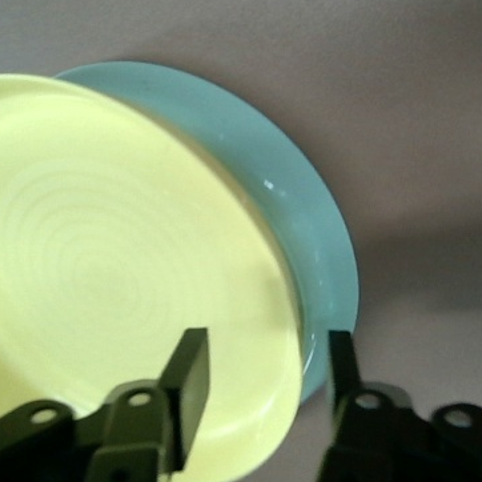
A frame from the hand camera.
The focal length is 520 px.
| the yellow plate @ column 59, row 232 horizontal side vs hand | left |
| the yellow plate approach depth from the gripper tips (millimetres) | 52 |
